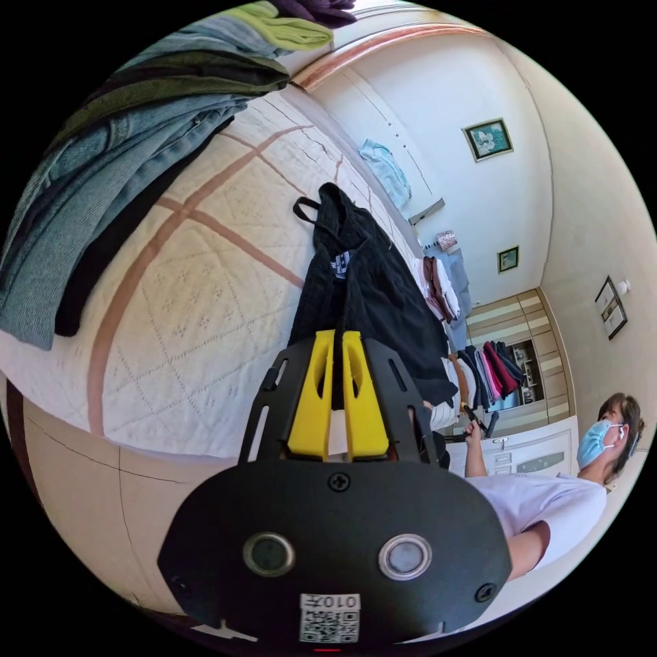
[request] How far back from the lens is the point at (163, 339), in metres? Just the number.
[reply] 0.090
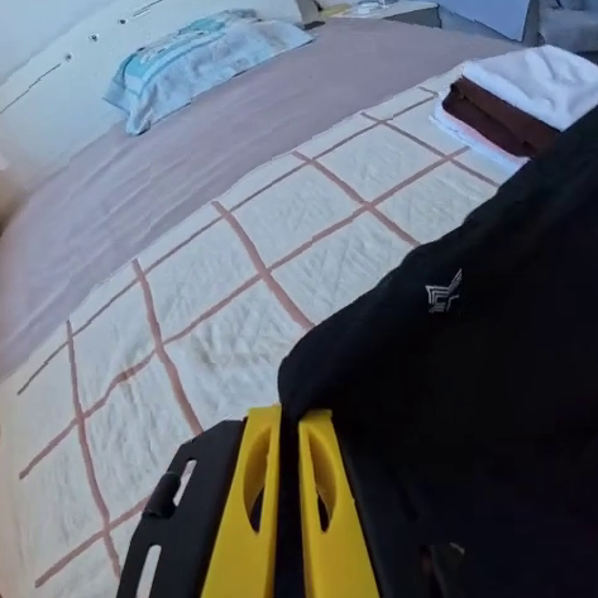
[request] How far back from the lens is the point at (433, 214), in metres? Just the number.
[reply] 0.481
